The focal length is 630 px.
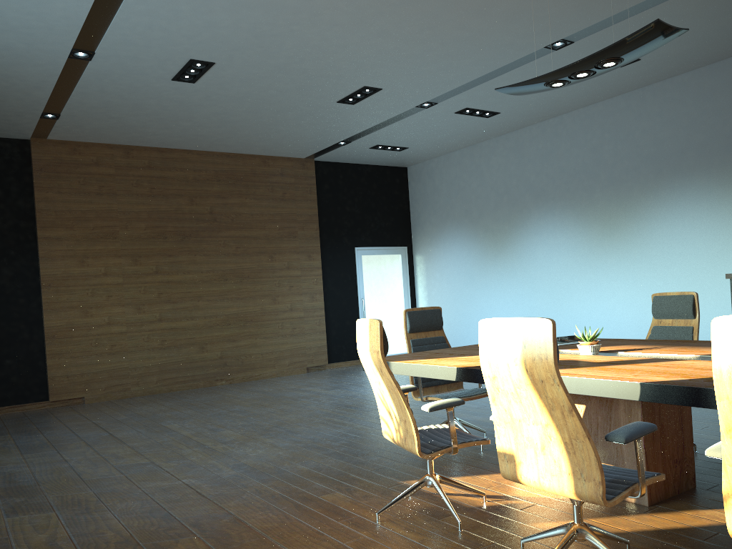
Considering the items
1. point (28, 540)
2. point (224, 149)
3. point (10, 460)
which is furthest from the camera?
point (224, 149)

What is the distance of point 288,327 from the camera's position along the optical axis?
1072 cm

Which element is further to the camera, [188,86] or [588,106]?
[588,106]

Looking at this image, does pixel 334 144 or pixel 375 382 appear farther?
pixel 334 144

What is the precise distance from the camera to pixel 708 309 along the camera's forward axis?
767 centimetres

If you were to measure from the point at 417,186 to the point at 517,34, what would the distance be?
5967 millimetres

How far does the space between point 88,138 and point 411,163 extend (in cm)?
571

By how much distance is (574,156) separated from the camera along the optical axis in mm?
9139

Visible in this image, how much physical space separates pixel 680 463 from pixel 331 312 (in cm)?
810

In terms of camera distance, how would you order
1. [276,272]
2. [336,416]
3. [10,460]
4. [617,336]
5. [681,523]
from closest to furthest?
[681,523], [10,460], [336,416], [617,336], [276,272]

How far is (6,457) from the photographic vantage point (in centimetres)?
576

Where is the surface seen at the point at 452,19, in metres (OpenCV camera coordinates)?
(0.79, -2.59, 5.78)

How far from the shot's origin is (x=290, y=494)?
4103mm

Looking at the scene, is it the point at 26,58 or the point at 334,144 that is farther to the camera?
the point at 334,144

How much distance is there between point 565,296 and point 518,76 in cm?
344

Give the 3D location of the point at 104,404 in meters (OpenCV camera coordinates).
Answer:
(-3.59, 1.39, 8.70)

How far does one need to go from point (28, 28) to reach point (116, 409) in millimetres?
4705

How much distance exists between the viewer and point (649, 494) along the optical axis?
3455 millimetres

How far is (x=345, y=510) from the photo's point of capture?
3727mm

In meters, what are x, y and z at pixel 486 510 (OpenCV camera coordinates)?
(0.68, 1.16, 3.57)

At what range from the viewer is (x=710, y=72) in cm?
748

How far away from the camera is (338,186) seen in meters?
11.5

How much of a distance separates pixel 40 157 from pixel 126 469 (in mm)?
5564
